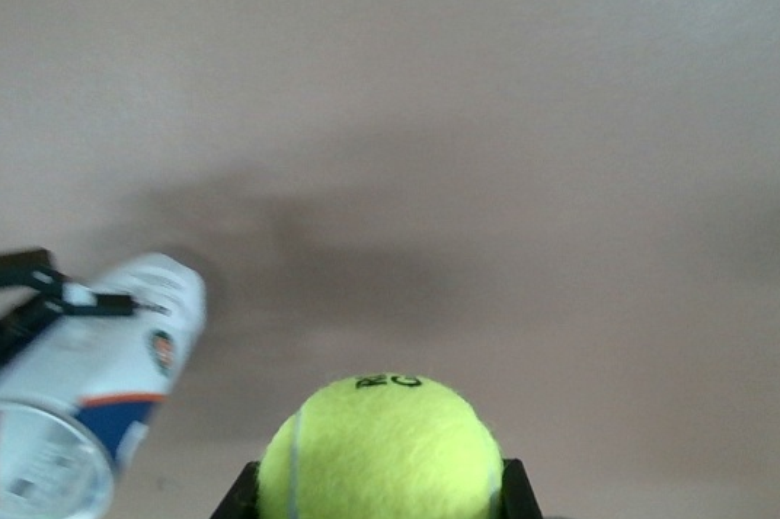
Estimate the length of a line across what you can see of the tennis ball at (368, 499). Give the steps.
Real size ~ 5.9 cm
Edge pixels: (258, 499), (501, 499)
Size in pixels = 501 - 258 = 243 px
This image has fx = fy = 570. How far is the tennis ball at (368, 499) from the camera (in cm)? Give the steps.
Depth = focal length * real size / size in pixels = 570 * 5.9 / 243 = 13.8 cm
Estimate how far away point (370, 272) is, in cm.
46.6
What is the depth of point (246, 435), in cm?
54.5
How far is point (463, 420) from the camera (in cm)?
14.4
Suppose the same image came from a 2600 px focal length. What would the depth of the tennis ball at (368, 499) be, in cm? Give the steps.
Depth = focal length * real size / size in pixels = 2600 * 5.9 / 243 = 63.1 cm
